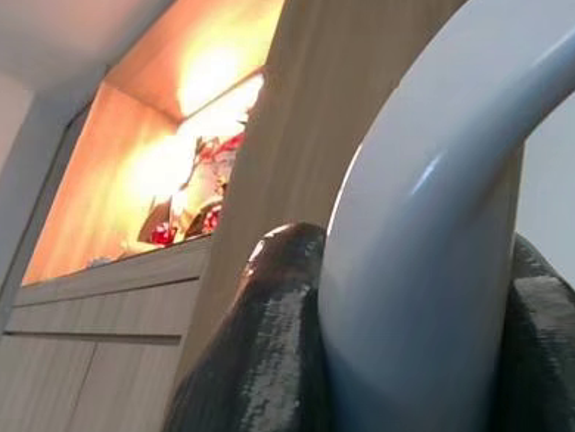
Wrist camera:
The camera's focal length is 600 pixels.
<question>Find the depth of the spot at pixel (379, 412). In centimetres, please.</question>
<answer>~6.3 cm</answer>
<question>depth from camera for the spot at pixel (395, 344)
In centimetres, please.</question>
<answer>~6.1 cm</answer>
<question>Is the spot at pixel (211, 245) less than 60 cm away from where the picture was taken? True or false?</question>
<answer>False</answer>
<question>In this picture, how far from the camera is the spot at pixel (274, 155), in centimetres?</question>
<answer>~90.7 cm</answer>
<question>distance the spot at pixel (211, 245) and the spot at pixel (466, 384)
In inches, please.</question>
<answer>~31.6 in</answer>
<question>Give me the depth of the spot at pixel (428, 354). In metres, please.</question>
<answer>~0.061 m</answer>
